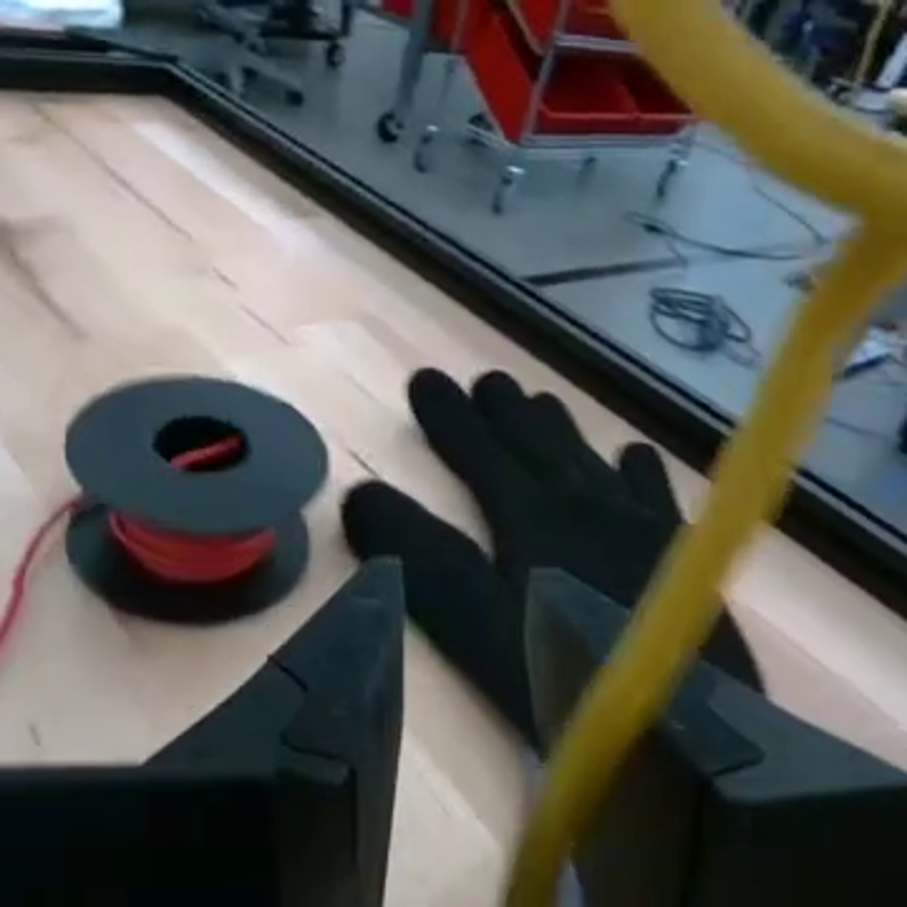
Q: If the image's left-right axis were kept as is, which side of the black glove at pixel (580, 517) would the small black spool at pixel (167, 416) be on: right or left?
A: Left.
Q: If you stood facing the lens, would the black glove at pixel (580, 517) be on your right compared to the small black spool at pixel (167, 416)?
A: No.
